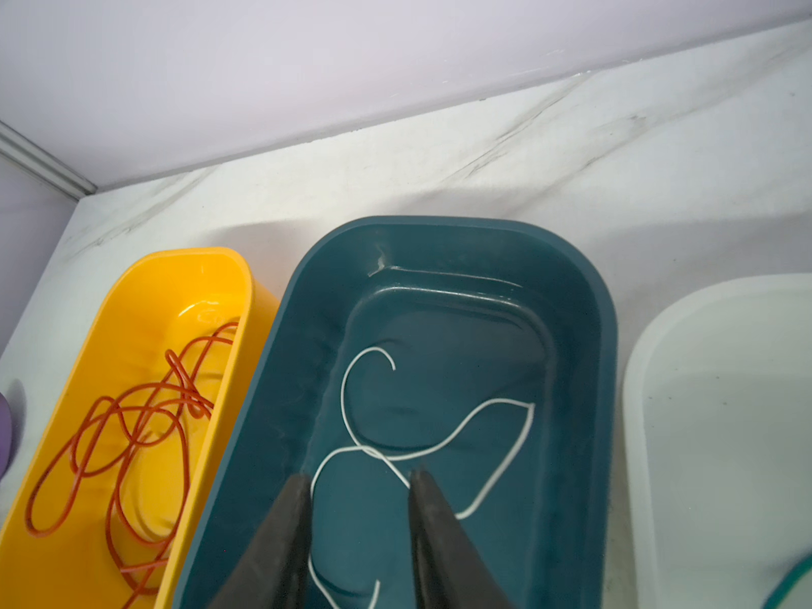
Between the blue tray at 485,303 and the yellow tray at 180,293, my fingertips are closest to the blue tray.
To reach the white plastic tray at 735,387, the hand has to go right.
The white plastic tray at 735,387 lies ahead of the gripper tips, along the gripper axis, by 5.8 cm.
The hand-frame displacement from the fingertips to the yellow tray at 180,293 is 15.8 cm to the left, 5.3 cm down and 22.2 cm forward.
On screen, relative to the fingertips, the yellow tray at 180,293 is higher.
